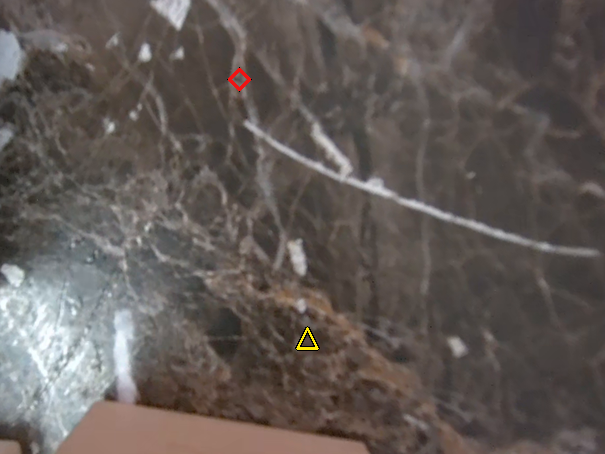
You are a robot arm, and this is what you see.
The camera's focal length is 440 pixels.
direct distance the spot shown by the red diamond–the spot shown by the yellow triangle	2.0 inches.
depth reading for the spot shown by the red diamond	3.5 inches.
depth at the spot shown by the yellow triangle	3.7 inches.
